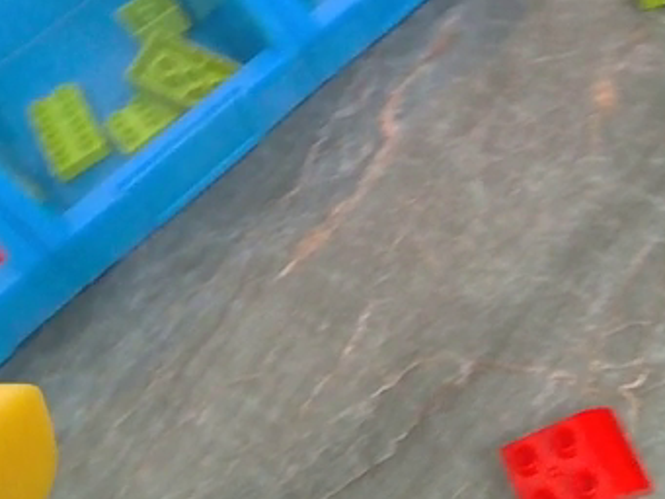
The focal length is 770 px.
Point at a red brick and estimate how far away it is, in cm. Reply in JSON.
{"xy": [574, 468], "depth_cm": 28.1}
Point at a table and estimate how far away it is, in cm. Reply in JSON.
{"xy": [449, 195], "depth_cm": 37.7}
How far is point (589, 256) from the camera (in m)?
0.342
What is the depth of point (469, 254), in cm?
35.6
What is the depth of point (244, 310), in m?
0.363
